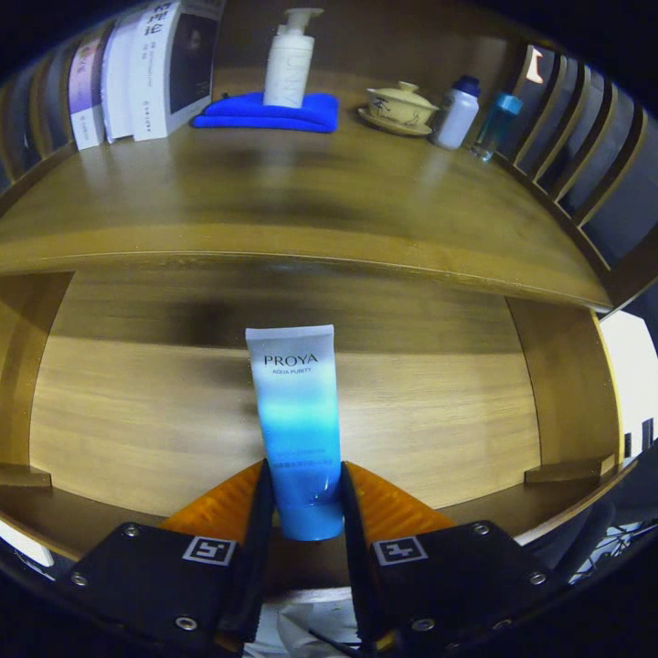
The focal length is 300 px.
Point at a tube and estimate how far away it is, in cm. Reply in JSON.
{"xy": [297, 420], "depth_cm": 11.8}
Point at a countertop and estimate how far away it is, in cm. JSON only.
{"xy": [279, 201], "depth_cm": 14.9}
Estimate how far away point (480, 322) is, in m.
0.268
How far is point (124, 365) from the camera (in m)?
0.202
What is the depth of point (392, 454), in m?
0.197
